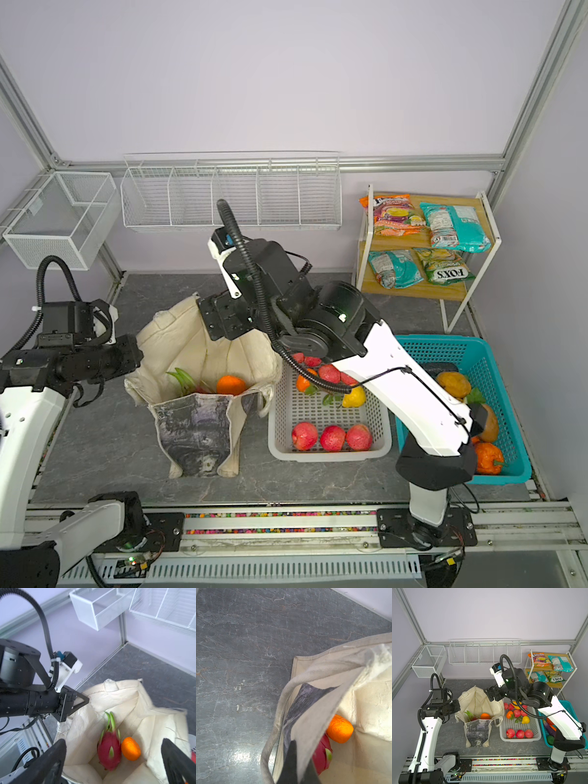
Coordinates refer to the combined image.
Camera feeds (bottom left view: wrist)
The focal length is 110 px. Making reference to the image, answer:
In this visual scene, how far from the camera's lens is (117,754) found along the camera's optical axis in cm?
39.0

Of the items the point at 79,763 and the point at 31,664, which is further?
the point at 79,763

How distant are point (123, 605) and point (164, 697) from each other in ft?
1.440

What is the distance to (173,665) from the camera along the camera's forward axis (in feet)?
1.889

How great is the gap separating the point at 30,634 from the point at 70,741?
15.73 inches

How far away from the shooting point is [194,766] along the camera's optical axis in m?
0.058

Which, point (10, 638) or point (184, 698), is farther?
point (184, 698)

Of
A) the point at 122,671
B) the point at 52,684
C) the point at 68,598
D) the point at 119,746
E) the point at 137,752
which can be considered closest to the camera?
the point at 52,684

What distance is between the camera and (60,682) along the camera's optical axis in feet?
0.889

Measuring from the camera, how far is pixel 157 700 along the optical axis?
1.674 ft

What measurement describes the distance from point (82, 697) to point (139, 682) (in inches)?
6.60

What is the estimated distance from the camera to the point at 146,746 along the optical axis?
0.386 metres

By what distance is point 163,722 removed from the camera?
11.76 inches

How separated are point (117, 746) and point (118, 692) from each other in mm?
199

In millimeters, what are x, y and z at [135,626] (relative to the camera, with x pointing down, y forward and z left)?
(-350, 650, -239)

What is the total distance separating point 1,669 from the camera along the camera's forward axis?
0.605 feet

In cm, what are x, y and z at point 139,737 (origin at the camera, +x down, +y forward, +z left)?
(19.2, 42.8, -16.9)
